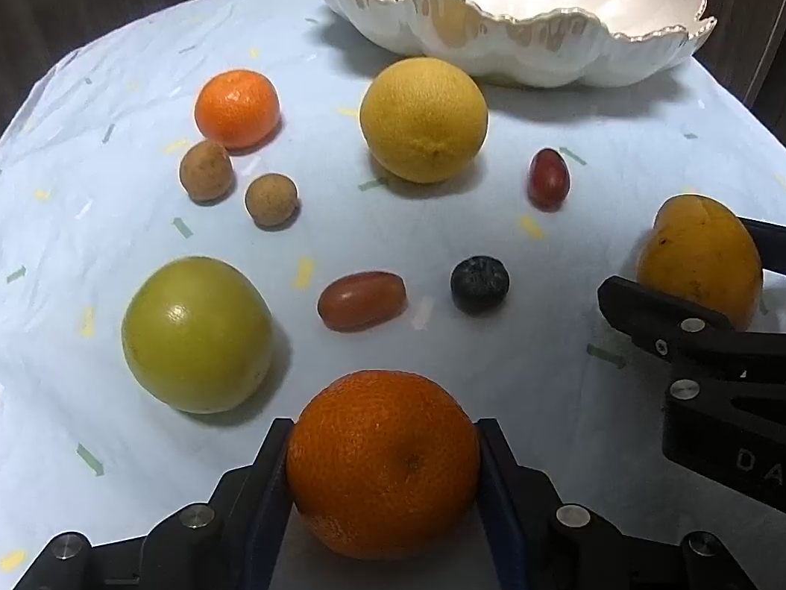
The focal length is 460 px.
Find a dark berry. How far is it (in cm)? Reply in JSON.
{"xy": [478, 286], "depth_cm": 15.5}
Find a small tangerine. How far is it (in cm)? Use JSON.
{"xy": [236, 109], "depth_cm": 19.9}
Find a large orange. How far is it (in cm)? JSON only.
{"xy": [383, 461], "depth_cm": 9.1}
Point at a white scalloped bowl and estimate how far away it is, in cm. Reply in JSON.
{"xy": [539, 38], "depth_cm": 17.7}
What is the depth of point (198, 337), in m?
0.116
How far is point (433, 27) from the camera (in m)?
0.190
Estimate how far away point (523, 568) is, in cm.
6.5
